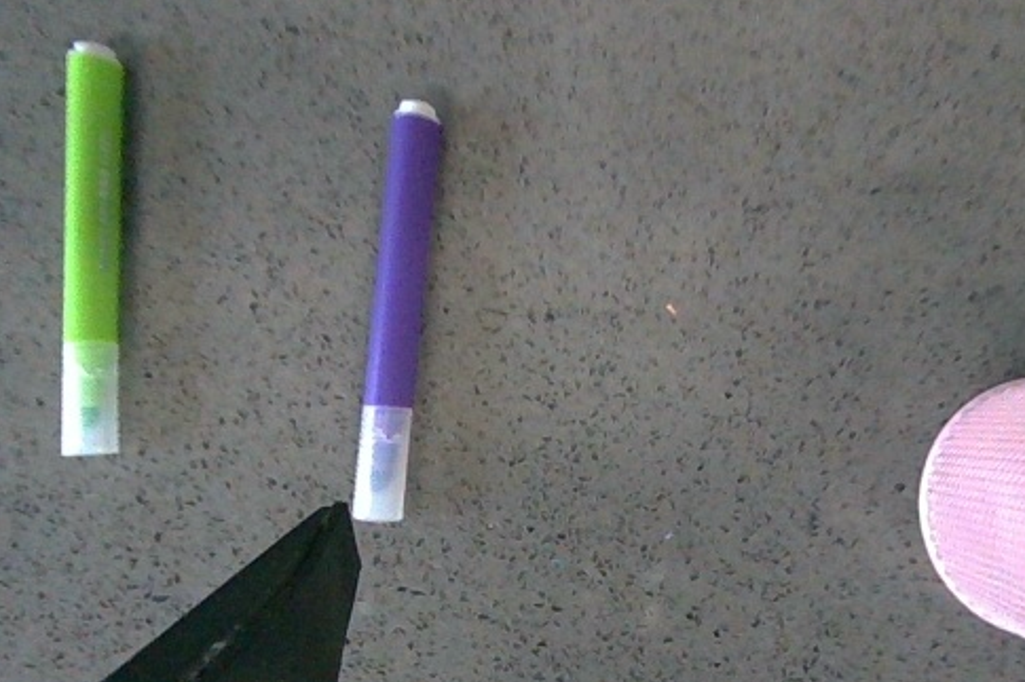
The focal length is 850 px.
What is the real-world size of the green marker at its longest, in metres? Digits only.
Answer:
0.130
